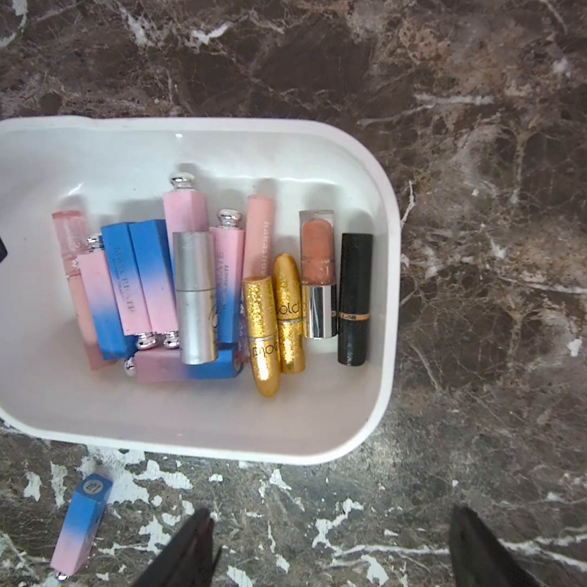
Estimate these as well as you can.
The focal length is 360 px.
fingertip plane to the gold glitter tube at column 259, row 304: 132 mm
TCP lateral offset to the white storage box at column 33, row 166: 181 mm to the left
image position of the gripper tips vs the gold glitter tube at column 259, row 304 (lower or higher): lower
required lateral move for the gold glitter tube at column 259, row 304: left
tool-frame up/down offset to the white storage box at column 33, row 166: 50 mm up
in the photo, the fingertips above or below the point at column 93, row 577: above
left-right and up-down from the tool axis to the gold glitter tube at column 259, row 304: 45 mm to the left, 21 mm down
